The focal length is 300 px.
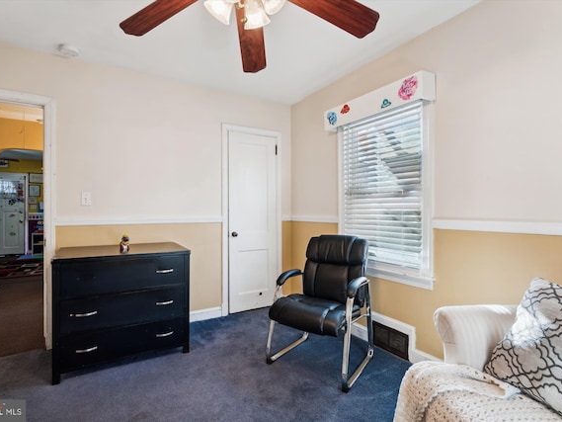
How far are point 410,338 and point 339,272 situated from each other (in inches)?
27.9

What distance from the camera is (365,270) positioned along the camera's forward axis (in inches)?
99.0

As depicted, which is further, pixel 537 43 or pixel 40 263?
pixel 40 263

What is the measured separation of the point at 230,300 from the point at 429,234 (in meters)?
2.14

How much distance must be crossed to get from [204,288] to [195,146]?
1484 mm

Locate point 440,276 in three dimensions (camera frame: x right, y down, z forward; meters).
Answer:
(1.11, 0.46, 2.16)

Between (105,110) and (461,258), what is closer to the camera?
(461,258)

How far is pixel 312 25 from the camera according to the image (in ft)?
7.06

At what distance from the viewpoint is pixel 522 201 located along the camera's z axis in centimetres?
176

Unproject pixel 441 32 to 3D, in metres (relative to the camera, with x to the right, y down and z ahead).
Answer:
(1.11, -1.25, 2.14)

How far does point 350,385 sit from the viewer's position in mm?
1978

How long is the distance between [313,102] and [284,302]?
2.24m

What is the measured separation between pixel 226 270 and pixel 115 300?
51.3 inches

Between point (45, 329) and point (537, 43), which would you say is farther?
point (45, 329)

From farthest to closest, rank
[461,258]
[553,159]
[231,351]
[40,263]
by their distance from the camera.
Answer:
[40,263]
[231,351]
[461,258]
[553,159]

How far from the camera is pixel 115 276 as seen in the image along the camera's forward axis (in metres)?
2.16

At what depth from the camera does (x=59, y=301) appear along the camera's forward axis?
6.54 feet

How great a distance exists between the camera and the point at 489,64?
1892 millimetres

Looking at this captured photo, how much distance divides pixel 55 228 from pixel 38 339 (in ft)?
3.48

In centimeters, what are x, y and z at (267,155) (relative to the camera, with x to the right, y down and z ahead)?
(-17, -66, 360)

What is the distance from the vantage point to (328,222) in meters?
3.18

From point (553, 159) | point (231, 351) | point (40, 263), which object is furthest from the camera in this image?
point (40, 263)

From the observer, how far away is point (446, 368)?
4.22ft
